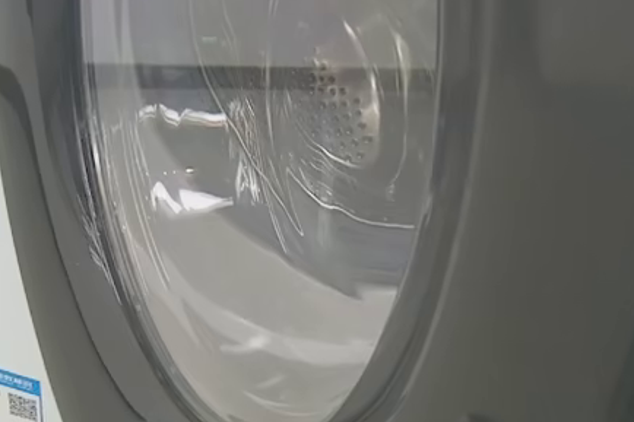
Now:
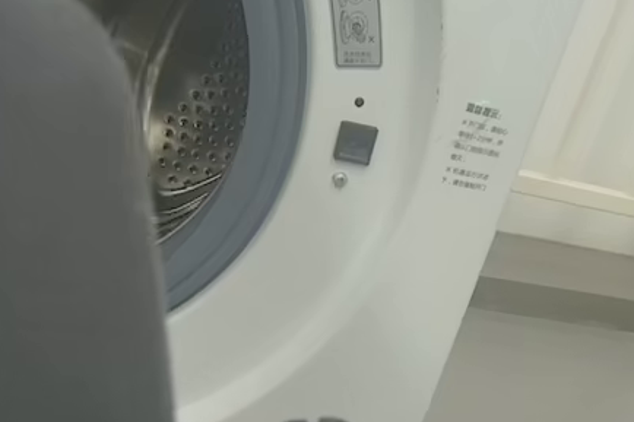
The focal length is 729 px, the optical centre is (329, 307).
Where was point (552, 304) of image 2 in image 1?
out of view
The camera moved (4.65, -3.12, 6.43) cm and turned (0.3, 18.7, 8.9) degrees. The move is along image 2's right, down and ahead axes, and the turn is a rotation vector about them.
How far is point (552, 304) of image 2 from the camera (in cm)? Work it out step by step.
Same point in image 1: out of view, so can't triangulate
Estimated depth ≈ 136.7 cm
